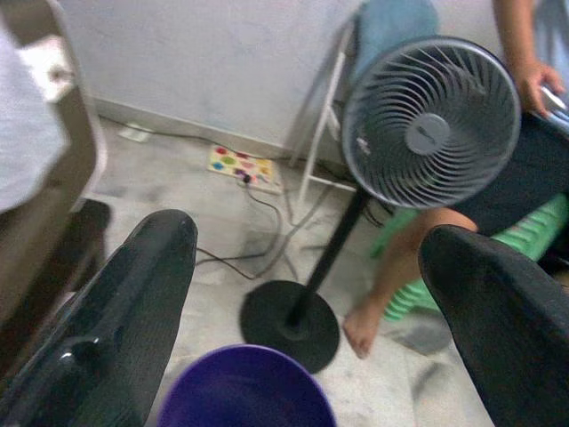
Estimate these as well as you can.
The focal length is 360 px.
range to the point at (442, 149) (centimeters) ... 54.6
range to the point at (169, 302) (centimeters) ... 8.1
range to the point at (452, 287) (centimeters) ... 8.9
